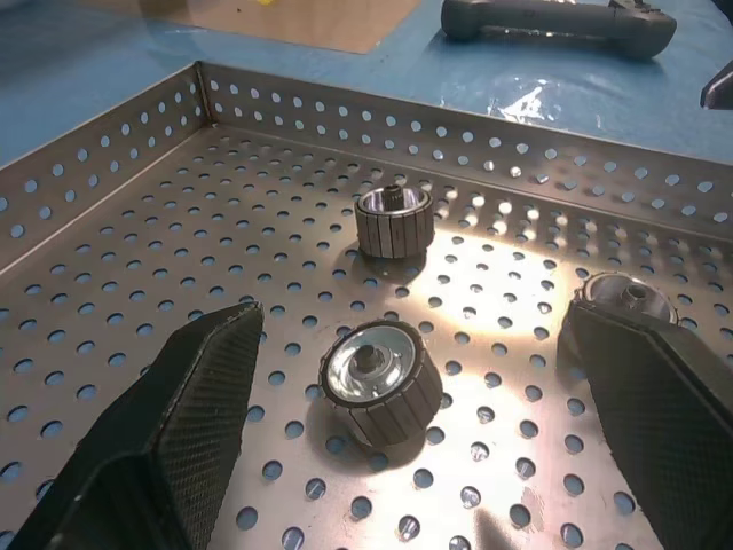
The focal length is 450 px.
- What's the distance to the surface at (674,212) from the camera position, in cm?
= 22.3
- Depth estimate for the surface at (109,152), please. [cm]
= 22.3
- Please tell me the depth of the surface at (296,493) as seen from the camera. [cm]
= 13.4
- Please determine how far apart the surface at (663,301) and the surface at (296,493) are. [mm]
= 140
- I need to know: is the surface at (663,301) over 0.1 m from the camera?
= yes
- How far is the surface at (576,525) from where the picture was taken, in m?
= 0.129
